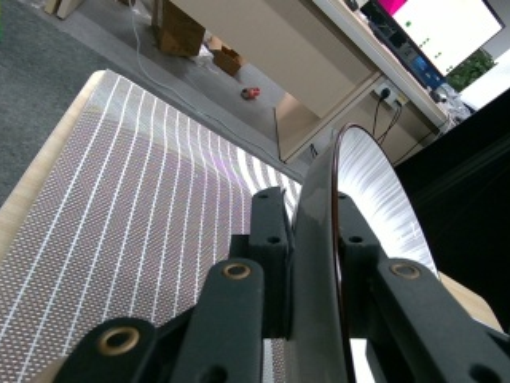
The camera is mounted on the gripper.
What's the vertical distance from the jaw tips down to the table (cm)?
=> ~12.2 cm
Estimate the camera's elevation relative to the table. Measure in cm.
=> ~17.9 cm
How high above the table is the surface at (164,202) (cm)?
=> ~0.0 cm
